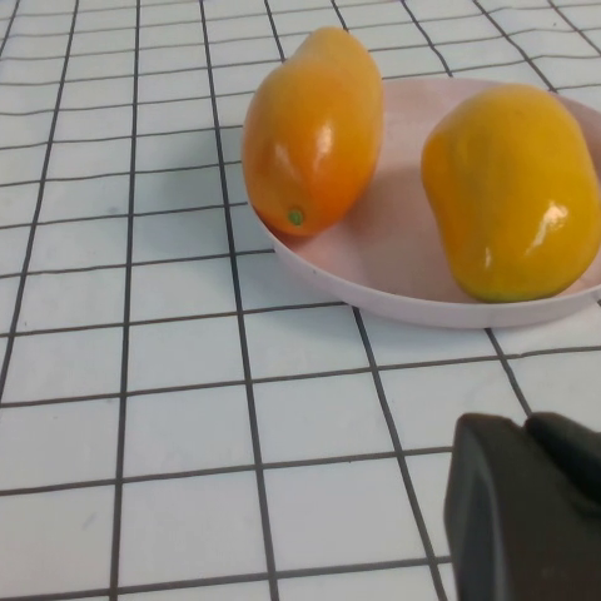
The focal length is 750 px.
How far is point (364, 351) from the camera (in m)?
0.30
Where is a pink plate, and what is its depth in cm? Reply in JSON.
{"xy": [380, 259], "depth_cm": 33.4}
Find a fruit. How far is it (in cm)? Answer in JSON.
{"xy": [313, 130], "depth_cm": 30.7}
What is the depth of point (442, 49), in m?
0.49
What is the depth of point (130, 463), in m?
0.27
